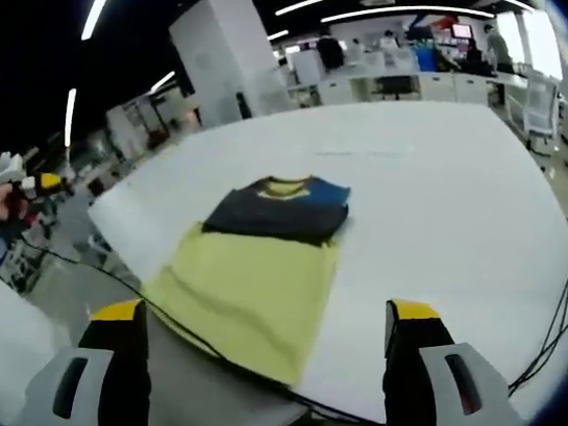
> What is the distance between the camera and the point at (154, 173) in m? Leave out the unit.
1.18
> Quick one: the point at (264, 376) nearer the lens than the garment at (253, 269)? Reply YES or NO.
YES
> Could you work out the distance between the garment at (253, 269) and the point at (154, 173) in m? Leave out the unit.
1.14
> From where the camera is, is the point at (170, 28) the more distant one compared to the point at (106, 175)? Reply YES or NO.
NO
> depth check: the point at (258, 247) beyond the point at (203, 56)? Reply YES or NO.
NO
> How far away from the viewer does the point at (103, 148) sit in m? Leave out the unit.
4.27
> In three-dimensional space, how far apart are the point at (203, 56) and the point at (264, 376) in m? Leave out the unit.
3.59
